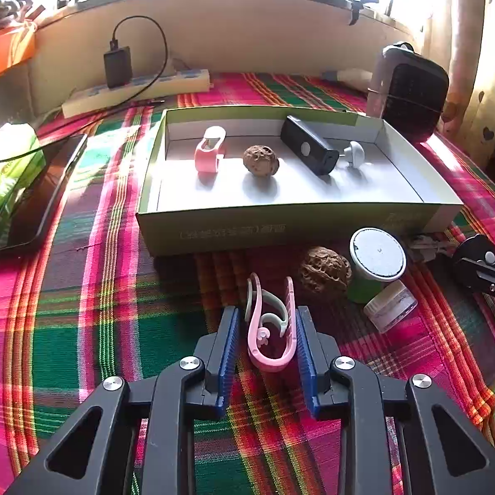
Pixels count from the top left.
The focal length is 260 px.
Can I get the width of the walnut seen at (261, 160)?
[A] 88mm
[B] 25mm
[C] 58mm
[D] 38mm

[B] 25mm

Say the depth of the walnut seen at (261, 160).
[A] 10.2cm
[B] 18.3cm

[B] 18.3cm

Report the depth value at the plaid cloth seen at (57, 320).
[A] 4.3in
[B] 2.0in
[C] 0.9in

[A] 4.3in

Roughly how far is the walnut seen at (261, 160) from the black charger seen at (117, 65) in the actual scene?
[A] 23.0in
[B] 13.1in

[B] 13.1in

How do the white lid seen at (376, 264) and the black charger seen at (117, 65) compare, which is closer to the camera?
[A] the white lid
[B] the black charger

[A] the white lid

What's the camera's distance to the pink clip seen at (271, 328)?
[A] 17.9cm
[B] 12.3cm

[B] 12.3cm

